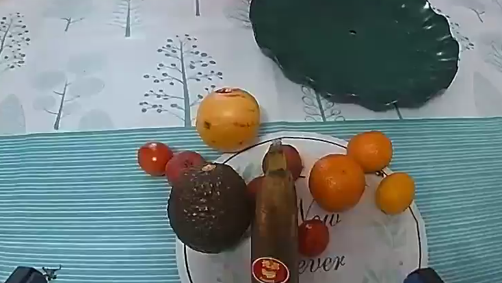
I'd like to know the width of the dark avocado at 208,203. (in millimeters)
56 millimeters
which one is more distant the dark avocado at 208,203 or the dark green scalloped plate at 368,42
the dark green scalloped plate
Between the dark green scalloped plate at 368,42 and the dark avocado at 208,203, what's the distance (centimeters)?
29.2 centimeters
